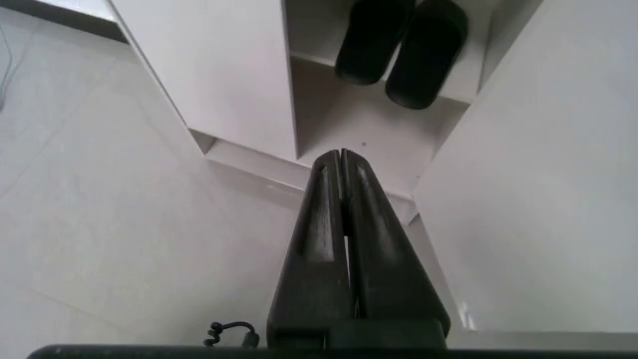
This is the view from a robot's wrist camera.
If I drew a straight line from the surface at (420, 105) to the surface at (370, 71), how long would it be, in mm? 91 millimeters
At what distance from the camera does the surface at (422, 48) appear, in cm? 48.4 centimeters
